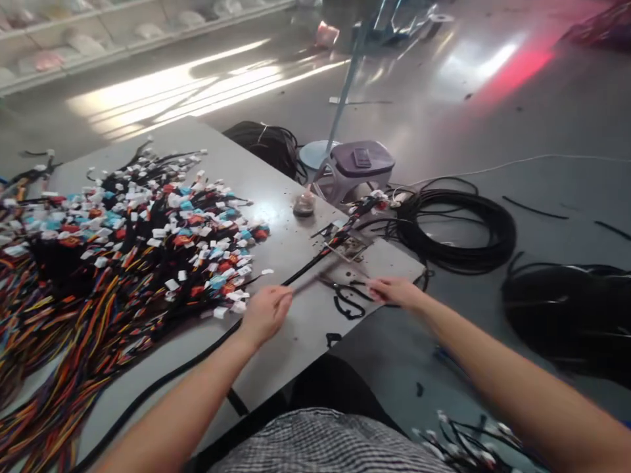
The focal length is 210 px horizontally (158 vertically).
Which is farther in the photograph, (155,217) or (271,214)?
(271,214)

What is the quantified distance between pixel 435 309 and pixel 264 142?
5.474 feet

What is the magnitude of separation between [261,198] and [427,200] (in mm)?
1339

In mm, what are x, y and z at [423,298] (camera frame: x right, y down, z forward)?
(183, 146, 416)

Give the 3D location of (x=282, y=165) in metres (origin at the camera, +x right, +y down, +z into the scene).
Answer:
(-0.252, -0.685, 1.512)

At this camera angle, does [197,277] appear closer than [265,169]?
Yes

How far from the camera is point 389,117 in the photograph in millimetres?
2189

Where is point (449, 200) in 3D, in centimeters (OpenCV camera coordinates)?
(89.2, -33.3, 168.3)

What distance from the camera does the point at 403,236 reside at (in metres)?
1.56

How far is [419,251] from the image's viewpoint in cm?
153.0

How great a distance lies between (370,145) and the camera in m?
1.17

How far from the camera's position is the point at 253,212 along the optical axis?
655 millimetres

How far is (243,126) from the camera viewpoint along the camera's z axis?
1.58 metres

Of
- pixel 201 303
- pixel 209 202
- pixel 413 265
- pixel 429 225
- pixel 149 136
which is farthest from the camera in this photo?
pixel 429 225

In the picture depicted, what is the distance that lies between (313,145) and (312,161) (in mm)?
150

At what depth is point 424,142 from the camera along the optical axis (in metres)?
2.21

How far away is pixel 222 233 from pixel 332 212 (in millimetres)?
342

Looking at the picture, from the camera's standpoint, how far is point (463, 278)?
4.938 ft

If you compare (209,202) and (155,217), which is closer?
(155,217)

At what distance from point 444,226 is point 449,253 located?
0.791ft

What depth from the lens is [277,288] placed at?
1.331 feet

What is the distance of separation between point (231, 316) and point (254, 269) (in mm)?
168

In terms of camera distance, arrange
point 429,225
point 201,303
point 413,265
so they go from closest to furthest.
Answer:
point 201,303, point 413,265, point 429,225
